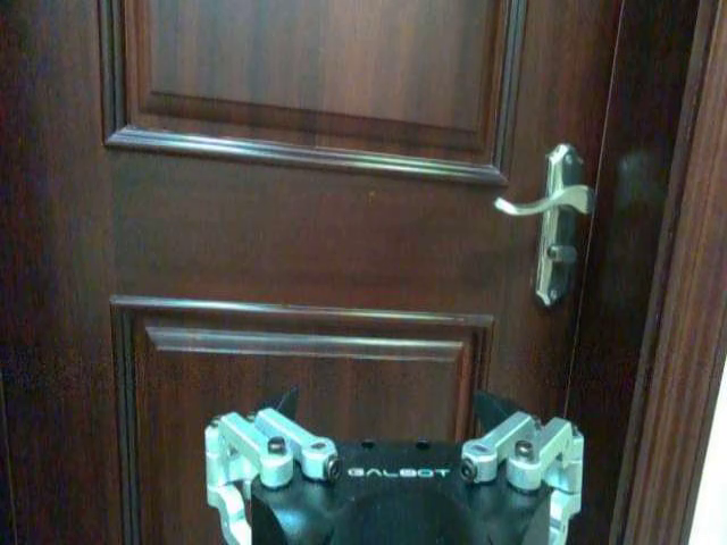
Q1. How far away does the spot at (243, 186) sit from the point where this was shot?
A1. 39.5 centimetres

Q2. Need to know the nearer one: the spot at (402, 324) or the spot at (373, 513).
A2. The spot at (373, 513)

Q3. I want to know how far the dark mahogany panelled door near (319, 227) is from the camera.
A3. 41.0 centimetres

